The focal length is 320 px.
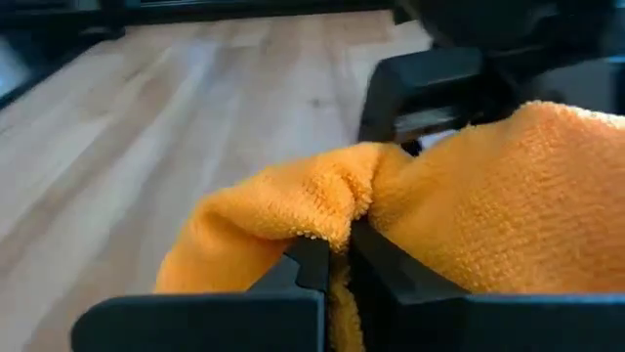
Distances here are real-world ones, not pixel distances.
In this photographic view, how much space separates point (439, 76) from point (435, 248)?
0.072 metres

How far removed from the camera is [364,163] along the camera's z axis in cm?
10.3

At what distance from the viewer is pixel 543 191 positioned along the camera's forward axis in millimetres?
85

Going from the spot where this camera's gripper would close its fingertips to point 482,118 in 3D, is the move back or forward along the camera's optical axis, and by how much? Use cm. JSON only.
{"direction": "forward", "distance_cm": 3.5}

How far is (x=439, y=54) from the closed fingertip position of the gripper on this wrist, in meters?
0.081

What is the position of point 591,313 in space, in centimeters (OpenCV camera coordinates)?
(3.0, 1.5, 3.4)

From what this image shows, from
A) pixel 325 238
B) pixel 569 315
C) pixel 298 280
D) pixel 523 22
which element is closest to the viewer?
pixel 569 315

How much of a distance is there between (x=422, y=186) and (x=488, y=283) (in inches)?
1.27

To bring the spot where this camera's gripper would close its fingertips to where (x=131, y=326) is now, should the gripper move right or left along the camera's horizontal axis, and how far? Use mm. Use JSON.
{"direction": "left", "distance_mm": 31}

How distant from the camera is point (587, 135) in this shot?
86 mm

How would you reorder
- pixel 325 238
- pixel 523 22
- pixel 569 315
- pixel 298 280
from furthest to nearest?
pixel 523 22
pixel 325 238
pixel 298 280
pixel 569 315

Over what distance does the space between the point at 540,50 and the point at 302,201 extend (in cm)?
10.5

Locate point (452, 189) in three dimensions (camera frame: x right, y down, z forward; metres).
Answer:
(0.041, 0.004, 0.094)

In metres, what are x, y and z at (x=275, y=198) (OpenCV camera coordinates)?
(-0.011, 0.007, 0.093)

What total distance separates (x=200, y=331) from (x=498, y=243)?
3.14 inches

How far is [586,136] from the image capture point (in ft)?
0.281

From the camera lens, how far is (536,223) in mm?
84

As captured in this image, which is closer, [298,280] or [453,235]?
[298,280]

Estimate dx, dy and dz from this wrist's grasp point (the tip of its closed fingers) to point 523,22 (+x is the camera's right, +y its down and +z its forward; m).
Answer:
(0.064, -0.073, 0.002)

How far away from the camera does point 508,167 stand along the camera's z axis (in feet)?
0.292

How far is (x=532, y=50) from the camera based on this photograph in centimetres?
11.5

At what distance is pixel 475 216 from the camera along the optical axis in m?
0.087

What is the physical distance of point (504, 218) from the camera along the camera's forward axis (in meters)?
0.085

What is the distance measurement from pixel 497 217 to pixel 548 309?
0.057 meters

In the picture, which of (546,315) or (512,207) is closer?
(546,315)
